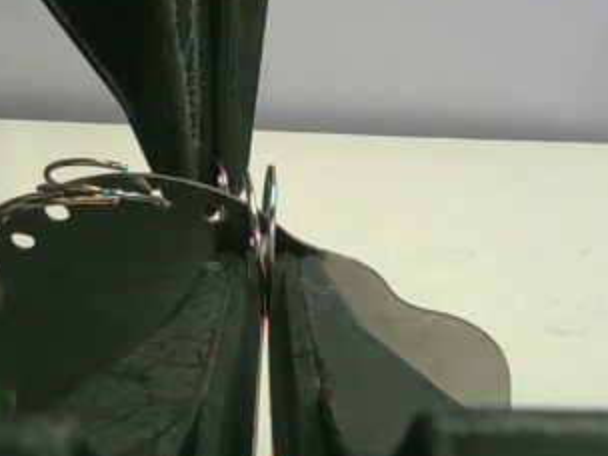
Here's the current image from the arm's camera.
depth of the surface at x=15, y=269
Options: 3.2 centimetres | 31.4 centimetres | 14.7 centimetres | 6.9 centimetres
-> 14.7 centimetres
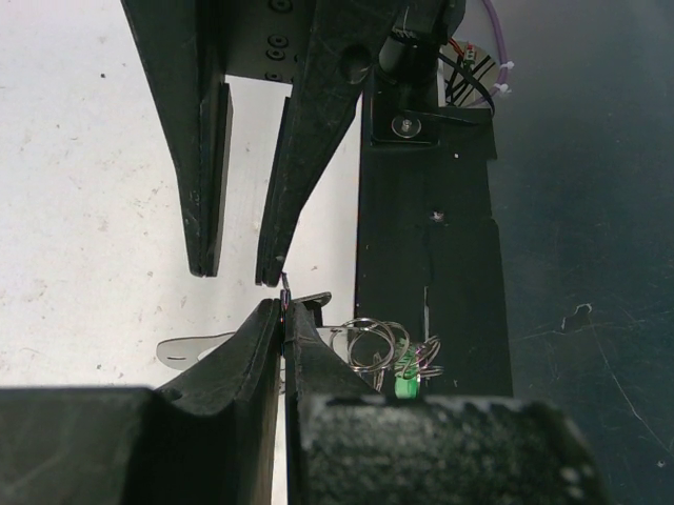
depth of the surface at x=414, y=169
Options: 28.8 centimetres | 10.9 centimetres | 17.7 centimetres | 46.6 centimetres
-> 46.6 centimetres
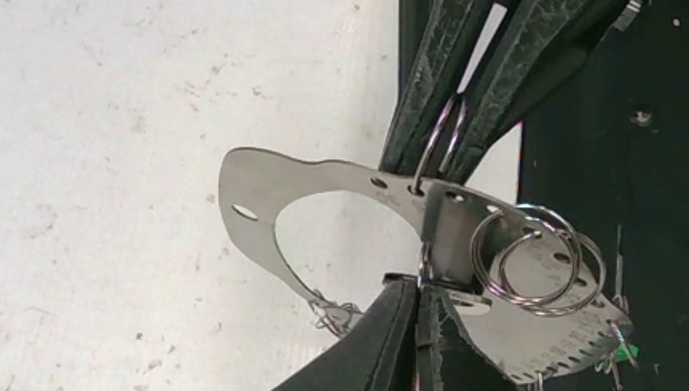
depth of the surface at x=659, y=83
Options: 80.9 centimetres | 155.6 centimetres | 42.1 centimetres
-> 42.1 centimetres
